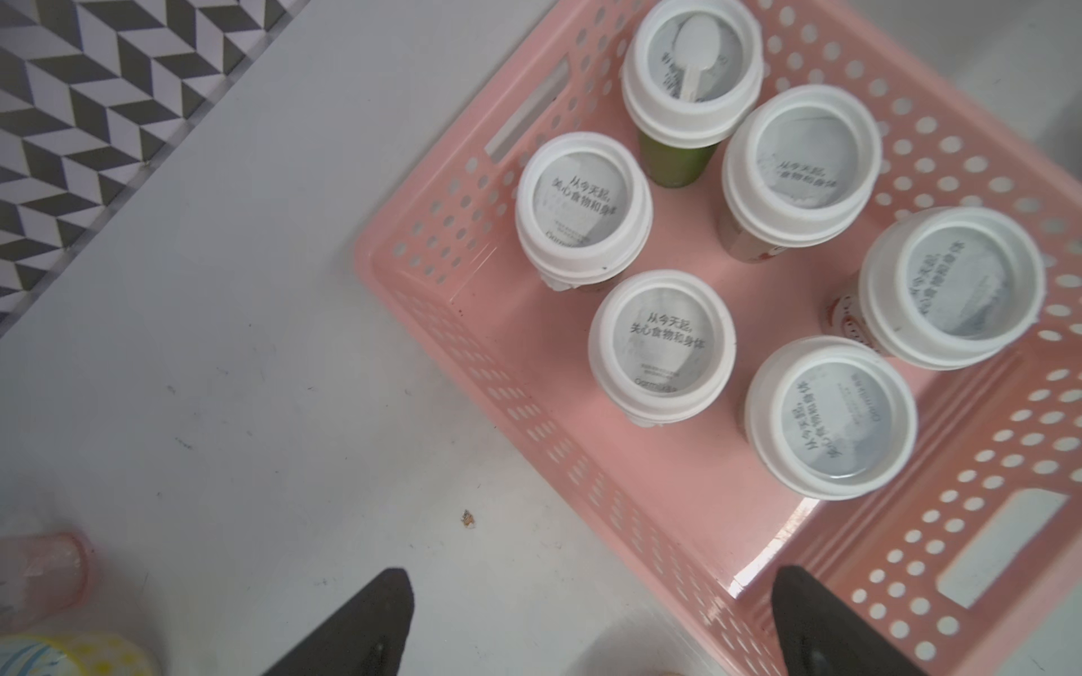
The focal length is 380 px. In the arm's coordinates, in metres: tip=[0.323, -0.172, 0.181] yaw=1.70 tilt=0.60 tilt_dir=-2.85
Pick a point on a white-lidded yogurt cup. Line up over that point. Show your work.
White-lidded yogurt cup: at (584, 205)
Going straight down, the gripper lands at: (588, 490)
Gap right in the picture ≈ 0.000 m
Gap up in the picture ≈ 0.138 m
Picture right, in the arm's axes = (cos(yaw), sin(yaw)) = (cos(1.70), sin(1.70)) = (-0.129, 0.992)
Picture up, in the arm's axes = (-sin(yaw), cos(yaw)) = (-0.992, -0.129)
Move = gap right × picture right + gap up × picture up = 0.000 × (-0.129, 0.992) + 0.138 × (-0.992, -0.129) = (-0.137, -0.018) m
Target = tip + move = (0.323, -0.172) + (-0.137, -0.018) = (0.186, -0.190) m
Length of the move = √((-0.137)² + (-0.018)²) = 0.138 m
Lined up before the move (within 0.02 m)? 0.138 ≥ 0.02, so no
